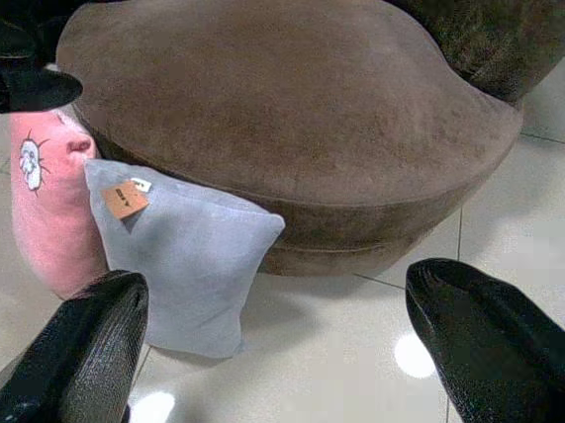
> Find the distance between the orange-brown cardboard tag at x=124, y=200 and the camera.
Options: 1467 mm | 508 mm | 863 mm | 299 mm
508 mm
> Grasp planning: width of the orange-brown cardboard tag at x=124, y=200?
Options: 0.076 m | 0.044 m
0.044 m
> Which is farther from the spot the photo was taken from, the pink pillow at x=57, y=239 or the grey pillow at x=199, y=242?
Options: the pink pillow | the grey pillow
the pink pillow
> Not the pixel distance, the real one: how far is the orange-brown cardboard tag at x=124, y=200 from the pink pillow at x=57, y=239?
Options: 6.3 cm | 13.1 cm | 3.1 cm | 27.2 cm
27.2 cm
